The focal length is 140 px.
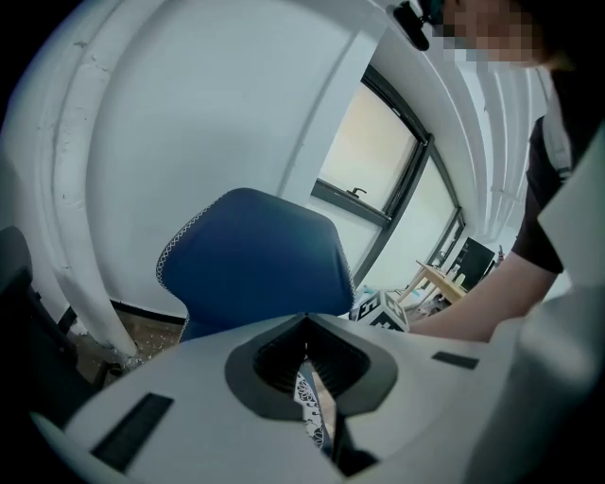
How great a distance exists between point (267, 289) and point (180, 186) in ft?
1.381

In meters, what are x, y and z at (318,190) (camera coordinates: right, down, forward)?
(0.088, -0.301, 0.809)

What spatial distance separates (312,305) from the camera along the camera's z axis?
0.347 metres

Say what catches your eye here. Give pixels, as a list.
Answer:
- cushion (309, 416)

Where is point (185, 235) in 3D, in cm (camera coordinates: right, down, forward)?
(-23.0, -1.1, 23.3)

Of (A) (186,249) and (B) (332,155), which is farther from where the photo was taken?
(B) (332,155)

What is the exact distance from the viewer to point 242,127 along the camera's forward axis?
338mm

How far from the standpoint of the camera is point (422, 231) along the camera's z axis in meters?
1.436

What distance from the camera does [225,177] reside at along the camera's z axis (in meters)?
0.393

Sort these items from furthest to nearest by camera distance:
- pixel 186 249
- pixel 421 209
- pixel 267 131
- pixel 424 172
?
pixel 421 209, pixel 424 172, pixel 267 131, pixel 186 249

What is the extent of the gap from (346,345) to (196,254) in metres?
0.297

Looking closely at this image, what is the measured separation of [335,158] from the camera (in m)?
0.799

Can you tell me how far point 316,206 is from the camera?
0.884 meters

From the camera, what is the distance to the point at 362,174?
0.907 m

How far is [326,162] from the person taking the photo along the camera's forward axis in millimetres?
796

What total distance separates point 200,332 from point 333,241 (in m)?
0.439

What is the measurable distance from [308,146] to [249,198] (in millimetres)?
272

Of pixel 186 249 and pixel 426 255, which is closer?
pixel 186 249
